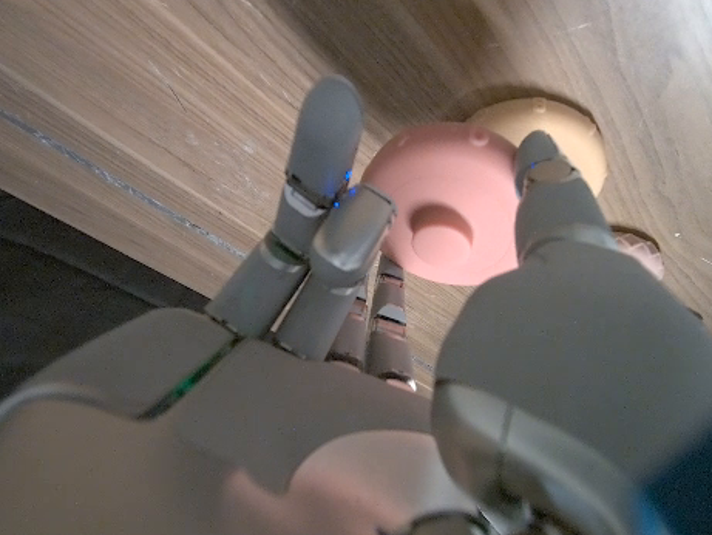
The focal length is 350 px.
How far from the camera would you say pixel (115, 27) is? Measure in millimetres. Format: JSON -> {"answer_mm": 236}
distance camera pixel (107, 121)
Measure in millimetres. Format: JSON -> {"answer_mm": 323}
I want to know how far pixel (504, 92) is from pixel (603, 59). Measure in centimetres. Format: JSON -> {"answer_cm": 4.4}
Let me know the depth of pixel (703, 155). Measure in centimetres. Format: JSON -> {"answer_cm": 17.0}
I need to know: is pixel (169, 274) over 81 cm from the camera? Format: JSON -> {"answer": false}
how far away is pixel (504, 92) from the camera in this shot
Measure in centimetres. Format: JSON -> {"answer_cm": 18.1}
